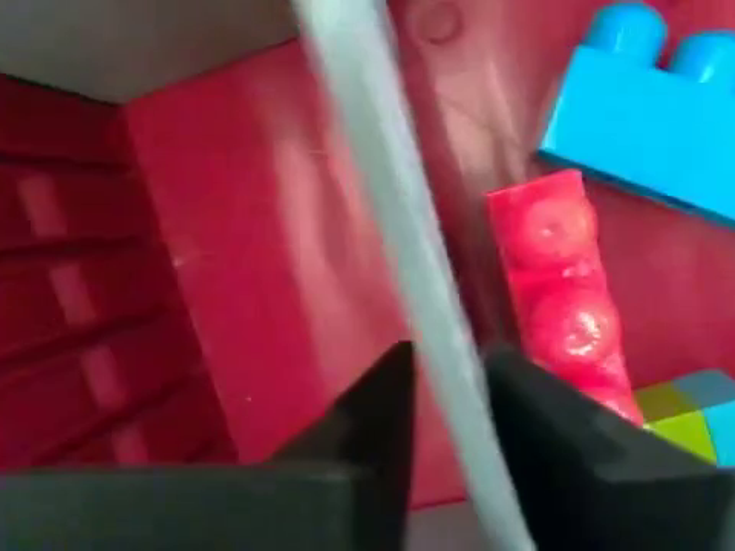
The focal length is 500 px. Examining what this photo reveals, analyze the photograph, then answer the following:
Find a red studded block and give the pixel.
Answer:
(559, 291)

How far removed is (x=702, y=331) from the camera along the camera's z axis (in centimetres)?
18.1

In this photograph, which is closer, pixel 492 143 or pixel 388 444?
pixel 388 444

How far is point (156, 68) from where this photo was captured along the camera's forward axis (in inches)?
7.81

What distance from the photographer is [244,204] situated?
0.712 feet

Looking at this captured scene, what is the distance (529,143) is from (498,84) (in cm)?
2.6

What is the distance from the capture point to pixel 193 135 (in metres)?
0.22

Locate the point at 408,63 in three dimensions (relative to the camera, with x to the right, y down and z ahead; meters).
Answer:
(0.016, -0.084, 0.197)

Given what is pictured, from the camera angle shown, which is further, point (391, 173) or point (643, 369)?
point (643, 369)

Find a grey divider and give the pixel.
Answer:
(385,182)

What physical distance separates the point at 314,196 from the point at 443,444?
0.384 feet

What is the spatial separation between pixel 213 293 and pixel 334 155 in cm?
8.1

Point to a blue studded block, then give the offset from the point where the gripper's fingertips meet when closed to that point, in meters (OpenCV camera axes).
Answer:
[718, 130], offset (0.093, -0.065, 0.041)

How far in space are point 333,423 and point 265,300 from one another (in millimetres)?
156

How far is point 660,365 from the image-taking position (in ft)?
0.60

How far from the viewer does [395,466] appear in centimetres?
8.0

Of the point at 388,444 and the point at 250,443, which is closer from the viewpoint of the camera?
the point at 388,444

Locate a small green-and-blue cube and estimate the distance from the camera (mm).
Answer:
[705, 421], 145 mm

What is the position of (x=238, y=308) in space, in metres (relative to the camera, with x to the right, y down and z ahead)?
(-0.056, 0.014, 0.223)

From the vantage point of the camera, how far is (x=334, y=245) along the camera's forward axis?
21.1 centimetres

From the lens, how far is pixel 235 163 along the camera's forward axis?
216mm
